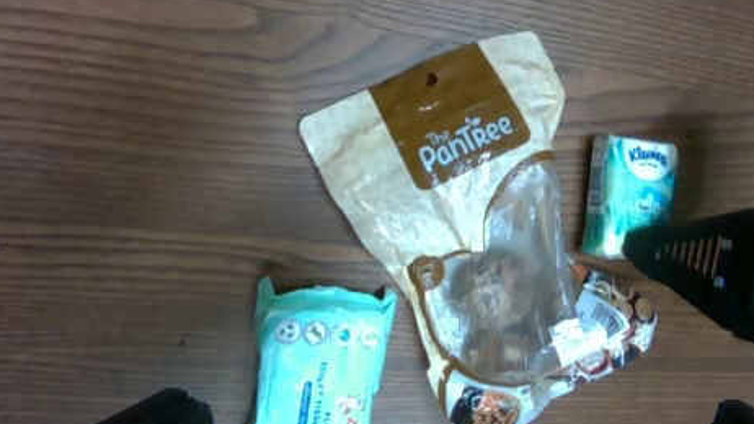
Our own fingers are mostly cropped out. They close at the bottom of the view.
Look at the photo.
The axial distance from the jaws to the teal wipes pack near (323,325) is 170 millimetres.
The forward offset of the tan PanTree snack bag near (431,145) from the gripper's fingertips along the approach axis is 207 millimetres.
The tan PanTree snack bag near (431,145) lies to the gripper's left.
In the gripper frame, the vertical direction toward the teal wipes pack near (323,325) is down.
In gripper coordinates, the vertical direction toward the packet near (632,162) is down.
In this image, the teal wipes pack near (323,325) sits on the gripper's left.
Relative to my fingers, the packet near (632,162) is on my right.
